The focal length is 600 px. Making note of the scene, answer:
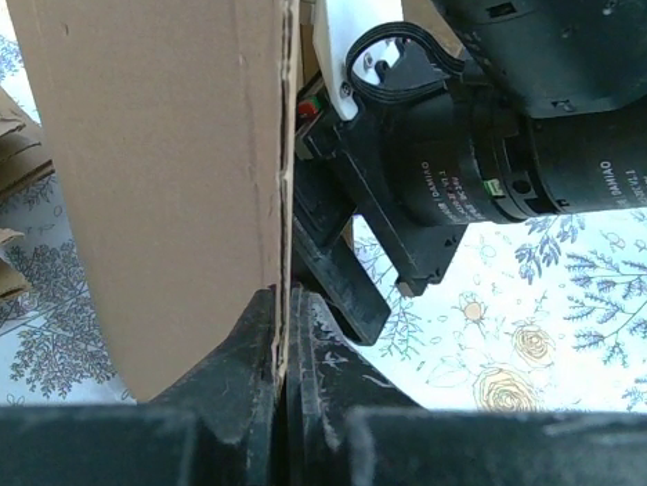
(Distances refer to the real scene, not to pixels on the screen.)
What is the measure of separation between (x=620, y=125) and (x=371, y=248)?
7.61 inches

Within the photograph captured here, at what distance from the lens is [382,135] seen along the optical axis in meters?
0.22

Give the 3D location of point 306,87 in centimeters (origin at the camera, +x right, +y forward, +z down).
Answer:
(-0.6, 21.5, -5.6)

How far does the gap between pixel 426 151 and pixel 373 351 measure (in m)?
0.14

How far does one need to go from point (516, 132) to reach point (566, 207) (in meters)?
0.03

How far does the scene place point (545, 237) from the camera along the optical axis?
1.293 ft

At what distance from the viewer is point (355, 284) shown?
0.24 m

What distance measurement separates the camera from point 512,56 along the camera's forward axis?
140 mm

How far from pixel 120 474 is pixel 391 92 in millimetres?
203

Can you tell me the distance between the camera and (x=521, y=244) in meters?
0.39

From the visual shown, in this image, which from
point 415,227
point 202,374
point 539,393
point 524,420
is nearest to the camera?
point 524,420

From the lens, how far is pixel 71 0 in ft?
0.51

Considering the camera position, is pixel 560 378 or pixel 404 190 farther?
pixel 560 378

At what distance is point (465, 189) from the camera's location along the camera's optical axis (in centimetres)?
20.7

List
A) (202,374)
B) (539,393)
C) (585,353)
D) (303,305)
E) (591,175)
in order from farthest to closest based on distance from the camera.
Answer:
(585,353)
(539,393)
(591,175)
(303,305)
(202,374)

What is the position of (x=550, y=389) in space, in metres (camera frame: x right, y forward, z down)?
(0.122, 0.324, 0.078)

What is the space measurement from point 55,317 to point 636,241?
0.37 metres

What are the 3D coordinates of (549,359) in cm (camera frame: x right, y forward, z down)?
(12.6, 33.6, 6.5)

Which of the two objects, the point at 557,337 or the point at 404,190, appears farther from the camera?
the point at 557,337

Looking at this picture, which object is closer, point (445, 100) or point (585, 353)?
point (445, 100)

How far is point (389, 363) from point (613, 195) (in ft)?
0.52

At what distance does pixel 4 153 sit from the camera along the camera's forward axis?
27.2 cm

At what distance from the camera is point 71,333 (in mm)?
281
